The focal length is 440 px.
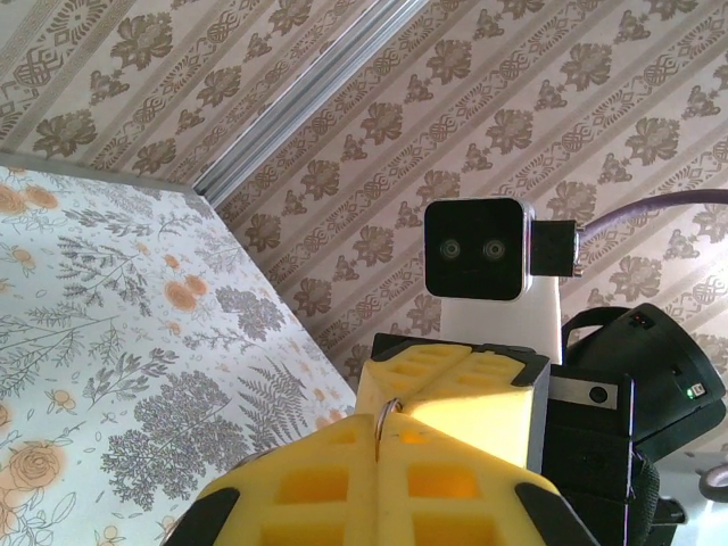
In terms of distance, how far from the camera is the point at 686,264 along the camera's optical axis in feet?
2.037

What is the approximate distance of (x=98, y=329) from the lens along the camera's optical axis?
372mm

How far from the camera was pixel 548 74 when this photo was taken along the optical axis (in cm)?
64.2

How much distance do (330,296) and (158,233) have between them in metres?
0.295

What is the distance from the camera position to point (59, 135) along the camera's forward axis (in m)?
0.480

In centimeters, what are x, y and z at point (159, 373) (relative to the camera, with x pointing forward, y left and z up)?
(39.5, 18.6, -8.9)

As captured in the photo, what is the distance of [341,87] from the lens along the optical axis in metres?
0.714

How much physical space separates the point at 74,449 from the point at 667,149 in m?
0.753

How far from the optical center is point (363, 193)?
72.0 cm

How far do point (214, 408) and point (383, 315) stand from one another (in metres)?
0.356

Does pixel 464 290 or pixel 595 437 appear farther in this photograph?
pixel 464 290

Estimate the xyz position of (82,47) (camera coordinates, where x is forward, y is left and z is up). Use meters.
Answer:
(0.413, 0.269, 0.213)

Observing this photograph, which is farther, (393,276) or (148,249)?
(393,276)

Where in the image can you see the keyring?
(386, 410)

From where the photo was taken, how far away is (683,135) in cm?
60.9

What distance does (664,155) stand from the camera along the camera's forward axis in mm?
616

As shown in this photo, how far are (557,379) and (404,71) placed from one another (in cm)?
63.2

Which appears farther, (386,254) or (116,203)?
(386,254)
